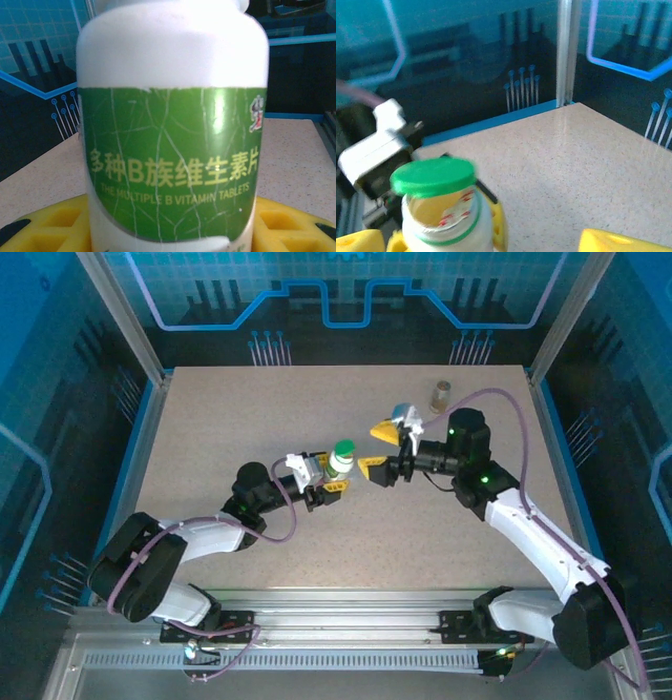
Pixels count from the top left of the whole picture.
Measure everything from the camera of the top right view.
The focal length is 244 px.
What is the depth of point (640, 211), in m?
0.438
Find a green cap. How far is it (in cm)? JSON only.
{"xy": [441, 176], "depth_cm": 10.6}
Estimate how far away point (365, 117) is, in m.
0.229
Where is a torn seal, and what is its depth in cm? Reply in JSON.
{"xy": [454, 215], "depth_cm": 11.5}
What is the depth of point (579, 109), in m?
0.775
